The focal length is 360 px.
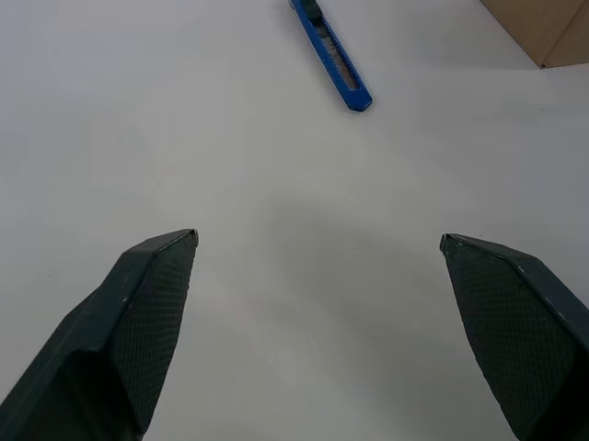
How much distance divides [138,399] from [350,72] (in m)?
0.20

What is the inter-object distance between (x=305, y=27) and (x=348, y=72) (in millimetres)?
49

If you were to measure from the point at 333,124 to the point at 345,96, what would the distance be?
24 mm

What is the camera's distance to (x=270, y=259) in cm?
14.7

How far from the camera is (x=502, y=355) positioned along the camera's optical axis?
72 mm

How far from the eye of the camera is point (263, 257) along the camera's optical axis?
5.78 inches

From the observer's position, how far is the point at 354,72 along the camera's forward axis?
210 millimetres

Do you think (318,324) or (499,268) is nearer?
(499,268)

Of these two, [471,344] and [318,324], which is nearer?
[471,344]

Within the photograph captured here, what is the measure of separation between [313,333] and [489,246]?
7.1 centimetres

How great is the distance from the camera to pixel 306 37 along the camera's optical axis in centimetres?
22.8

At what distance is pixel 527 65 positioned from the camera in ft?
0.69

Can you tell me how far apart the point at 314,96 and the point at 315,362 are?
140 millimetres

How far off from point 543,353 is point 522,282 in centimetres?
1.3

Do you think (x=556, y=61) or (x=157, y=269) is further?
(x=556, y=61)

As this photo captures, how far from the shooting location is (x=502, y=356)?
0.235 ft

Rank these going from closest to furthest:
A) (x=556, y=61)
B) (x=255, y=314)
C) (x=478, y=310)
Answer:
(x=478, y=310), (x=255, y=314), (x=556, y=61)

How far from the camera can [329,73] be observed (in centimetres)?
21.2

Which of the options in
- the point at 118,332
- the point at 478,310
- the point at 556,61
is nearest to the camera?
the point at 118,332

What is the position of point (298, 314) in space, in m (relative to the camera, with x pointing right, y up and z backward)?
(0.001, -0.035, -0.135)

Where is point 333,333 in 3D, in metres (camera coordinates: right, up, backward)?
(0.014, -0.041, -0.131)

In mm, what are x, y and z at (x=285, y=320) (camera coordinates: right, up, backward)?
(-3, -36, -134)

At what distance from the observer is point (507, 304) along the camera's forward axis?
0.238 ft
